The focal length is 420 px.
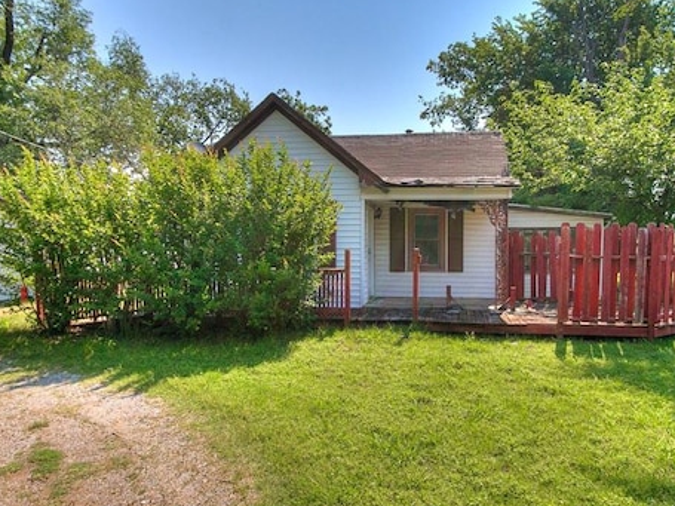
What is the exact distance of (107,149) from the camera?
23783 mm

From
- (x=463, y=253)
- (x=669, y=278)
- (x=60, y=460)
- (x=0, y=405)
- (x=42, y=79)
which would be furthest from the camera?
(x=42, y=79)

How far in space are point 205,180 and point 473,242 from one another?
650 cm

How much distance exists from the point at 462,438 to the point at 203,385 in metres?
3.33

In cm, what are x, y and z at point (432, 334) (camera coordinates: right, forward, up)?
(173, 739, -147)

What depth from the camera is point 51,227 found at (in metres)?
7.95

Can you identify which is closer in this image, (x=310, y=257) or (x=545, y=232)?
(x=310, y=257)

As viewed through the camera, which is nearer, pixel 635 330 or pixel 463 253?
pixel 635 330

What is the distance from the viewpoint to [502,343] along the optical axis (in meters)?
6.70

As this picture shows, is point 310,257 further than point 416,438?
Yes

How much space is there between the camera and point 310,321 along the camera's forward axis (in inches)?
320

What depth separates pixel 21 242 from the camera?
821cm

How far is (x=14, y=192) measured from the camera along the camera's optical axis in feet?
26.7

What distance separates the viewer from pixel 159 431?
4293mm

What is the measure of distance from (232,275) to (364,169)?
11.8ft

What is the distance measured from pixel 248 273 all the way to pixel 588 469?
562cm

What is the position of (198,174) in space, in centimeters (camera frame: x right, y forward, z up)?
(-235, 779, 135)

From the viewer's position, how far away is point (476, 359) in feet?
19.1

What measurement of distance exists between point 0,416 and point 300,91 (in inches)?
1292

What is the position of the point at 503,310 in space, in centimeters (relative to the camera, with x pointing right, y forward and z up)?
(352, 850, -122)

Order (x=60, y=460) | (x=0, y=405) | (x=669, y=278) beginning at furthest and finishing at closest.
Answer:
(x=669, y=278) → (x=0, y=405) → (x=60, y=460)

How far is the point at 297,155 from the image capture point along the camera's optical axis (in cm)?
998

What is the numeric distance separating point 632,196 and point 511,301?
177 inches
